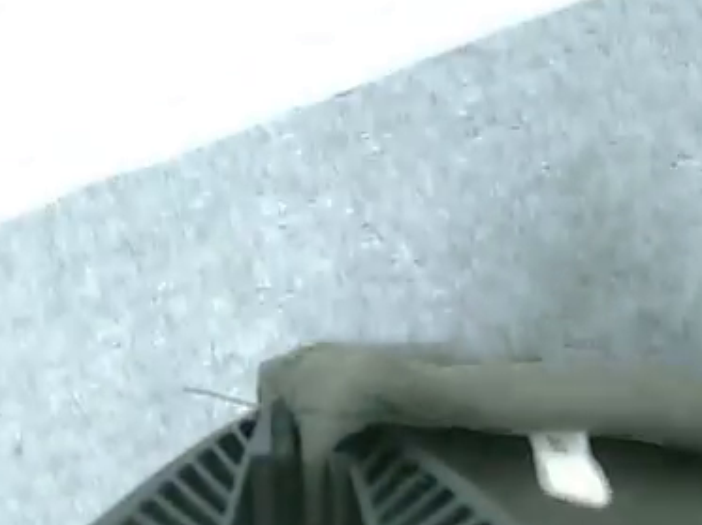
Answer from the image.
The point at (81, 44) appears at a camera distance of 367 mm.
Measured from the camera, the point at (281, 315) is 382 mm away.
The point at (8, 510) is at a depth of 370 mm.
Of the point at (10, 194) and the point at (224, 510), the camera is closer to the point at (224, 510).
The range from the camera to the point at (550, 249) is 368 mm.
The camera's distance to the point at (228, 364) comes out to 377 mm.
